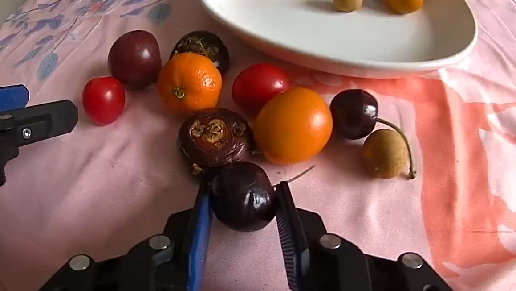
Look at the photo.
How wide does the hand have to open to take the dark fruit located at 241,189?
1.1in
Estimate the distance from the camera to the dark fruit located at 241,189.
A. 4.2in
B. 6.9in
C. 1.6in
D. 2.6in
A
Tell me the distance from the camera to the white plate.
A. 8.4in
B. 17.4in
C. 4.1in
A
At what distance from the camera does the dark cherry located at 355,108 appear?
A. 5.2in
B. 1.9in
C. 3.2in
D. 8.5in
A
